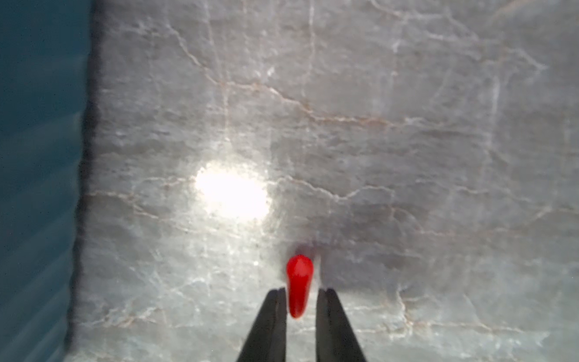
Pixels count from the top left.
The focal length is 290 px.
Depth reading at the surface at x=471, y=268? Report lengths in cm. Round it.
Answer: 9 cm
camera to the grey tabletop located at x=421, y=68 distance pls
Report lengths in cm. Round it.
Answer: 7 cm
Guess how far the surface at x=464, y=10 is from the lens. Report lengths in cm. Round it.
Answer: 7 cm
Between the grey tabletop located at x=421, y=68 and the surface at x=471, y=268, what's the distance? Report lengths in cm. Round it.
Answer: 6 cm
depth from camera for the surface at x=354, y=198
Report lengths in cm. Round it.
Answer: 9 cm
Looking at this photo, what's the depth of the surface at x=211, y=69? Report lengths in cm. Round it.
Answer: 8 cm
